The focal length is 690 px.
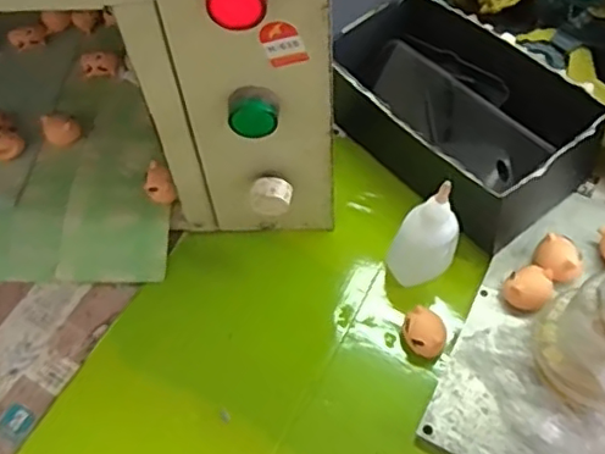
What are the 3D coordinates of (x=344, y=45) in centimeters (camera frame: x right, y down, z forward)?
(3.2, -13.9, 51.4)

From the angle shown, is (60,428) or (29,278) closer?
(60,428)

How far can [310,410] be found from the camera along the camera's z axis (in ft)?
1.414

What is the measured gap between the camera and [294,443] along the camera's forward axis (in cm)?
42.2

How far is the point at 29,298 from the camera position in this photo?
18.95 inches

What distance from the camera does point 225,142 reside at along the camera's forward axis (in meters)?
0.403

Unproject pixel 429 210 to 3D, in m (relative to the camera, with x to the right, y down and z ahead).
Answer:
(0.076, -0.011, 0.415)

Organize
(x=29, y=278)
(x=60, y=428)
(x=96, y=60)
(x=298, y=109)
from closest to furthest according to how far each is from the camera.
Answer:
(x=298, y=109)
(x=60, y=428)
(x=29, y=278)
(x=96, y=60)

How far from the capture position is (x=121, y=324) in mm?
468

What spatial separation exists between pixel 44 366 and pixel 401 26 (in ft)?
1.187

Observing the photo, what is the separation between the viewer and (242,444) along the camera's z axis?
0.423 metres

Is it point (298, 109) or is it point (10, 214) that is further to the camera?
point (10, 214)

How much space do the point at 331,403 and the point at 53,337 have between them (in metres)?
0.195

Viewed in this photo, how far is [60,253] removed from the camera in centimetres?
48.8

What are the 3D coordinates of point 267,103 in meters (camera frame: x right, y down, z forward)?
(-0.019, -0.068, 0.368)

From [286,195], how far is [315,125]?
53 mm

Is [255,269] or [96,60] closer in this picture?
[255,269]

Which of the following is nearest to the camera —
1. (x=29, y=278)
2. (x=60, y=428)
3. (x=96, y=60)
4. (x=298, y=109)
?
(x=298, y=109)

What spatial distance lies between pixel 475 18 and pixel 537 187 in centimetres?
13.0

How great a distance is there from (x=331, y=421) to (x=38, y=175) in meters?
0.284

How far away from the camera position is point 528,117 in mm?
477

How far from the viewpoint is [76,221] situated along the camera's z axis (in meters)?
0.494

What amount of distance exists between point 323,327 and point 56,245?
7.90 inches
